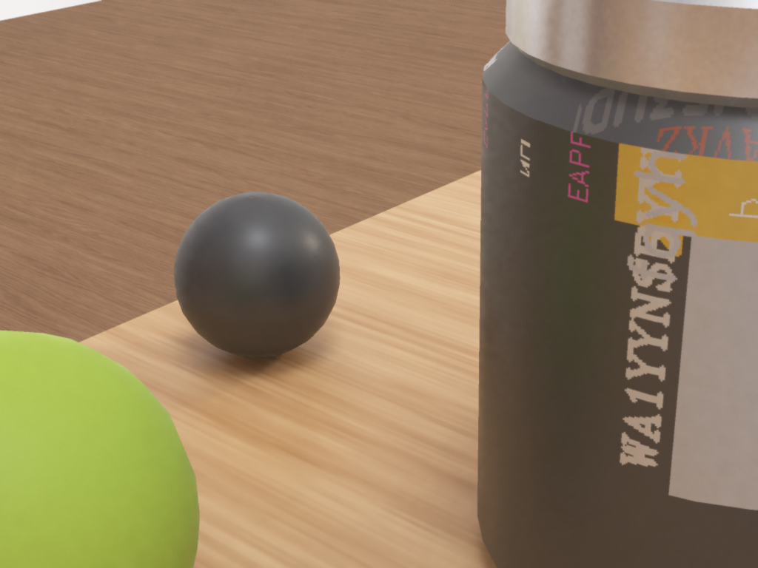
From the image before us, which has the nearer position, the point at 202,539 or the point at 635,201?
the point at 635,201

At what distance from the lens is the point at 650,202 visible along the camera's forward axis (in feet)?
0.514

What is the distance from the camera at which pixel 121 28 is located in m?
4.691

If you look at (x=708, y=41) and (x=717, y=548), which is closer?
(x=708, y=41)

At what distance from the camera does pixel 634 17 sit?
153mm

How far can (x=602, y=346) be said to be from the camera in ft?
0.555

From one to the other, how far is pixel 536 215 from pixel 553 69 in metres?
0.021

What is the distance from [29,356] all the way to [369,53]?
4118 millimetres

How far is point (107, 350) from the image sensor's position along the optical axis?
0.300 meters

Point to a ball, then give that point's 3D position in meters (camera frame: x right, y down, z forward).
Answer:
(257, 274), at (-0.027, -0.002, 0.271)

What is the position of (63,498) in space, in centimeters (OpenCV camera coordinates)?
(-4.2, 2.8, 15.9)

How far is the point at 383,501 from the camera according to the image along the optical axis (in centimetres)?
23.7

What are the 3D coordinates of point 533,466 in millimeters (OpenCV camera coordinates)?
(24, 29, 189)

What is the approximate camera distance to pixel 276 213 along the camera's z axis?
278 millimetres

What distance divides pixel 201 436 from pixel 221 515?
0.031 m

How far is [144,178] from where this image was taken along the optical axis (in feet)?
9.972

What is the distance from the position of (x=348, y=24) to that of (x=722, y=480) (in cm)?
460.5
